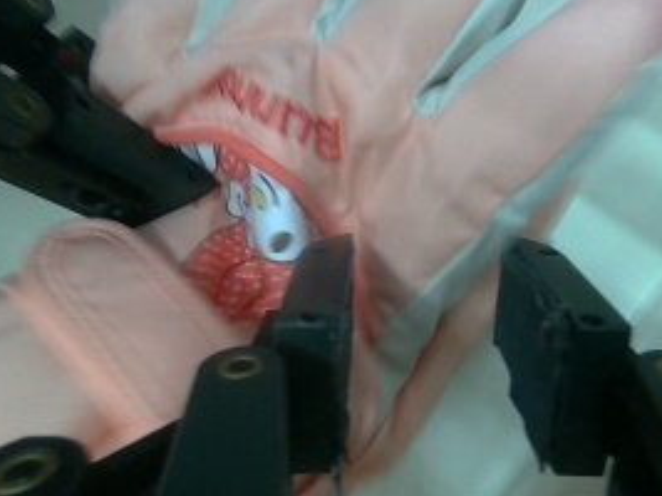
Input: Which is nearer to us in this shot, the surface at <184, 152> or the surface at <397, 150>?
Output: the surface at <397, 150>
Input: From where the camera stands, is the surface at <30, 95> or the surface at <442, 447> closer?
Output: the surface at <30, 95>
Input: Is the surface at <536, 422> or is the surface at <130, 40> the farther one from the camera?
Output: the surface at <130, 40>
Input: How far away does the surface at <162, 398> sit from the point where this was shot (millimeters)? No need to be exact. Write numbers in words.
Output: ninety-six millimetres
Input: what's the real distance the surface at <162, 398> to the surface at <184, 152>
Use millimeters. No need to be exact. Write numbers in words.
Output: fifty-seven millimetres
